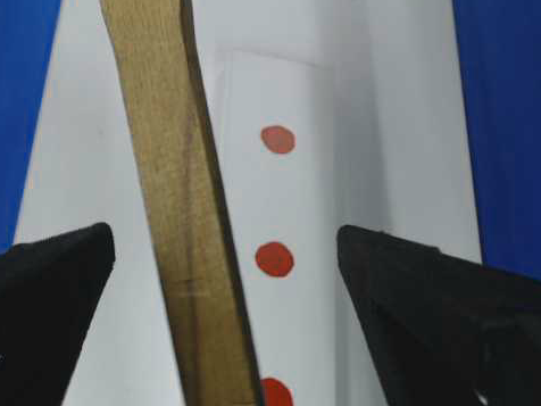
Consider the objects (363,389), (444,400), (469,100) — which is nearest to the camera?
(444,400)

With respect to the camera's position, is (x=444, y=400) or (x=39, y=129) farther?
(x=39, y=129)

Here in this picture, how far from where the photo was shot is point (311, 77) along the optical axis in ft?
1.323

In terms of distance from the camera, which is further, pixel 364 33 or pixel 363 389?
pixel 364 33

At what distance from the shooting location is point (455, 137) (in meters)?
0.421

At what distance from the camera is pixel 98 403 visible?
30.6 centimetres

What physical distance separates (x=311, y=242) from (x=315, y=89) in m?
0.095

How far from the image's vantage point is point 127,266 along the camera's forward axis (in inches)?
13.21

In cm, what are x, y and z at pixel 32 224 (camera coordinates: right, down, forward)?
(-10.8, 1.0, 33.2)

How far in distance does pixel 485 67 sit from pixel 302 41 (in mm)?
114

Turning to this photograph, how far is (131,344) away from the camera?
12.62 inches

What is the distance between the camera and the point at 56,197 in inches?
13.44

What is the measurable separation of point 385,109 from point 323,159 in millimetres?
66

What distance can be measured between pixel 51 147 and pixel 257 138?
101 millimetres

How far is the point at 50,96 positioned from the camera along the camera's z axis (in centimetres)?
36.5

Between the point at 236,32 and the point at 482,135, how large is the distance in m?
0.151

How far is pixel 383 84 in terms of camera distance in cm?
42.5

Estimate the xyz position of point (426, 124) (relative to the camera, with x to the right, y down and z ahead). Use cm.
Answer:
(8.8, -4.4, 41.9)

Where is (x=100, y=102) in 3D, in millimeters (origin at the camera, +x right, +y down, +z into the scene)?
(-86, -51, 370)

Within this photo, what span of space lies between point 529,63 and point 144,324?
28.7 centimetres

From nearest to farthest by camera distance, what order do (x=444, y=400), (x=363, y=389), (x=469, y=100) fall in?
1. (x=444, y=400)
2. (x=363, y=389)
3. (x=469, y=100)

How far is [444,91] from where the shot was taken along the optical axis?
434 millimetres
